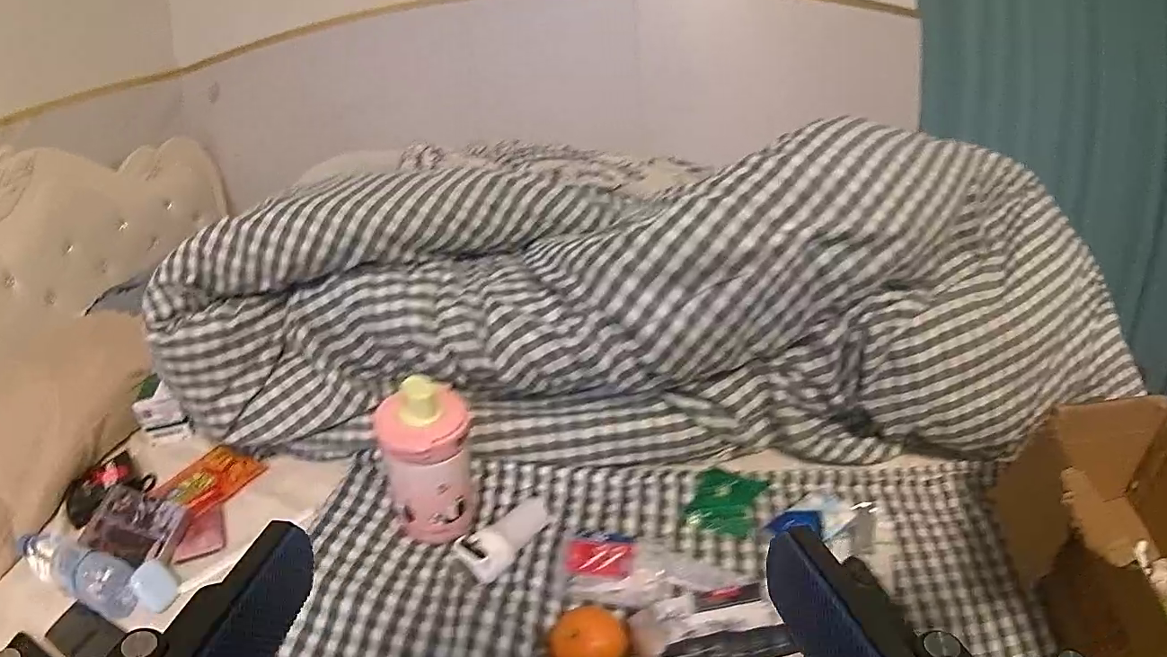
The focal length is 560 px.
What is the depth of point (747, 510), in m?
0.48
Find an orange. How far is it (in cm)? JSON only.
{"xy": [587, 641], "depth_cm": 36.0}
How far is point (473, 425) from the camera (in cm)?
56.7
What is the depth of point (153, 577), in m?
0.42
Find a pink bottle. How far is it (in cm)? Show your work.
Position in the image: (422, 426)
Endpoints: (387, 470), (467, 448)
Size in pixels = √((467 − 387)² + (470 − 448)²) = 83 px
Actual size ≈ 7.3 cm
Depth = focal length × actual size / size in pixels = 560 × 7.3 / 83 = 49.3 cm
